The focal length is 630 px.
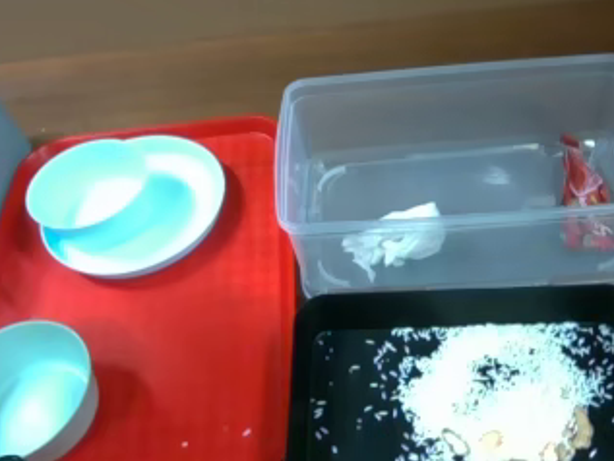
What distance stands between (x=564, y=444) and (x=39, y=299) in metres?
0.46

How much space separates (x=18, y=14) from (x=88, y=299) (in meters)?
0.44

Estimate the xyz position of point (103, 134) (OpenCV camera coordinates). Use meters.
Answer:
(-0.230, -0.108, 0.731)

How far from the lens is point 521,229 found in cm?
47.7

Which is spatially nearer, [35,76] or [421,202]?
[421,202]

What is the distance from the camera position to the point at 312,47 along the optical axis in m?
0.79

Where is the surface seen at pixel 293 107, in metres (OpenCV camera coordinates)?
(-0.011, -0.108, 0.564)

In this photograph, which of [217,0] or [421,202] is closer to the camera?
[421,202]

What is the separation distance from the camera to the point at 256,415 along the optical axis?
0.48 meters

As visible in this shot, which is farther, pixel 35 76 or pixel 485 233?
pixel 35 76

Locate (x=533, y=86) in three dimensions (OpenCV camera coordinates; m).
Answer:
(0.206, -0.130, 0.563)

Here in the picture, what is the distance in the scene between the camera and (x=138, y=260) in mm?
580

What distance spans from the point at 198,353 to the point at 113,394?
0.07 metres

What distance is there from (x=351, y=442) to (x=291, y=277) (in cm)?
16.0

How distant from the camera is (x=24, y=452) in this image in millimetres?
482

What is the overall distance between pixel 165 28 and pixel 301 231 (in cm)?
46.5

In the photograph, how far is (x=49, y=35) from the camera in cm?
83.8

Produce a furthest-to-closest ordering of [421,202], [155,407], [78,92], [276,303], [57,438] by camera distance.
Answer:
[78,92]
[421,202]
[276,303]
[155,407]
[57,438]

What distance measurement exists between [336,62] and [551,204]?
325 millimetres

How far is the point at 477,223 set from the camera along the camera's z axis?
1.536 feet

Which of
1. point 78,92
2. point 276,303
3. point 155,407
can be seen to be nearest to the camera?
point 155,407

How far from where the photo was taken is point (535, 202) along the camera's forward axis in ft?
1.88

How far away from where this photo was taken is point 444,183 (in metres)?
0.61
